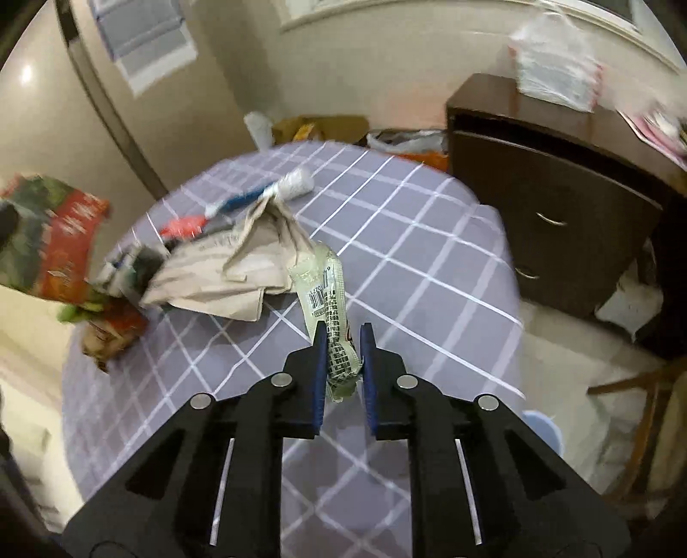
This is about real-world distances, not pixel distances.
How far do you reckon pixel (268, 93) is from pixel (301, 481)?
about 64.7 inches
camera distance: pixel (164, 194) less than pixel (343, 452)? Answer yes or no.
no
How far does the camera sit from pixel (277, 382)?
about 3.0 inches
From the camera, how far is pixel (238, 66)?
about 45.3 inches
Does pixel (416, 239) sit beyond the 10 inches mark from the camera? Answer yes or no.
no
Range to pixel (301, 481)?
about 4.2 inches
